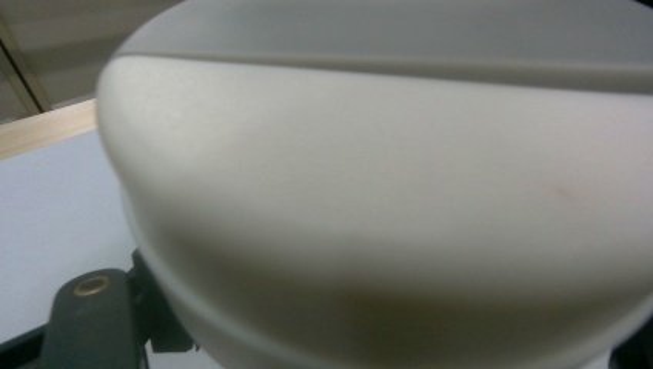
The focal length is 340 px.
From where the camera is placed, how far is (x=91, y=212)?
7.12 inches

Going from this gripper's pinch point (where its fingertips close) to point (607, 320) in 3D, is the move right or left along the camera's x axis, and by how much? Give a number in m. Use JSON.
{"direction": "right", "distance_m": 0.037}

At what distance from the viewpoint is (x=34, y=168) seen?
20.7 centimetres

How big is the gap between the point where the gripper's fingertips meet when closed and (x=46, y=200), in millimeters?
183

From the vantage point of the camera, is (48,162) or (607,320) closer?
(607,320)

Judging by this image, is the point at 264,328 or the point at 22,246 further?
the point at 22,246

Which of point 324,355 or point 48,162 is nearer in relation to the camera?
point 324,355

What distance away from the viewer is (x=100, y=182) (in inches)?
7.88

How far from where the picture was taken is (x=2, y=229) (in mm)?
170

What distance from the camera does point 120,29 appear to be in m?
1.19

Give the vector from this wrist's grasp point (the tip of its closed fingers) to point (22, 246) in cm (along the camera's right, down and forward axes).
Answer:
(-15.9, 2.3, 4.9)

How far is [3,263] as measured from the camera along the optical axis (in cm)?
15.5

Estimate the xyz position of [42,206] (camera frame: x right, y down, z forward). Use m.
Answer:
(-0.157, 0.012, 0.183)

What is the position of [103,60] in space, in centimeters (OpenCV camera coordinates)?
(-80.6, -45.0, 119.8)

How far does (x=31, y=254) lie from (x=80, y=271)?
29mm

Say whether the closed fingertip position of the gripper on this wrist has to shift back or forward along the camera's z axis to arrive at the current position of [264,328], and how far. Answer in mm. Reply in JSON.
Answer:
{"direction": "back", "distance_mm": 57}

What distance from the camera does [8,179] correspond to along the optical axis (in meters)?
0.20

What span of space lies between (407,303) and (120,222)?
0.573 feet

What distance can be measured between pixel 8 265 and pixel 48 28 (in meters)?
1.26

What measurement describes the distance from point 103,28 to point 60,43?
5.61 inches

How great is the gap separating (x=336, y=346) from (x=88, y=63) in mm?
1467

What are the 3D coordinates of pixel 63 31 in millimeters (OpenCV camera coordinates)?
(-852, -498, 1074)

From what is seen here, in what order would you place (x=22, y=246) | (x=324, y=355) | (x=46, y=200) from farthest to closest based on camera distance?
(x=46, y=200) > (x=22, y=246) > (x=324, y=355)

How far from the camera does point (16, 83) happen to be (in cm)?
104.5

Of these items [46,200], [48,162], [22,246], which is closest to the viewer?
[22,246]

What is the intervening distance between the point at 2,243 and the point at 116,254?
5.8 cm

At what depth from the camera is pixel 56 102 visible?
114.5 cm
